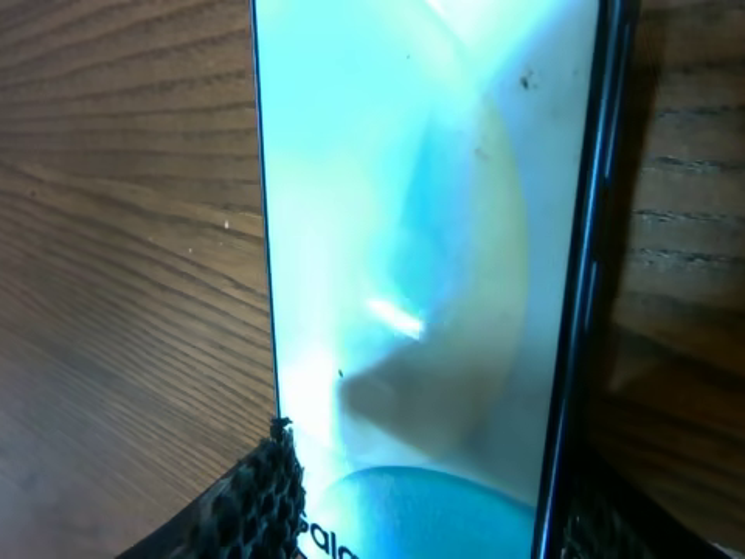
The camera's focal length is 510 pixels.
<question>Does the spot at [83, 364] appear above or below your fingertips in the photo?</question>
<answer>above</answer>
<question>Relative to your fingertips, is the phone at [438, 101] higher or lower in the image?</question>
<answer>higher</answer>
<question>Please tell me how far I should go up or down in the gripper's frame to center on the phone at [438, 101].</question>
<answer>up by 6.3 centimeters</answer>
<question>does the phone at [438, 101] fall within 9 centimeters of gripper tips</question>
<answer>yep</answer>
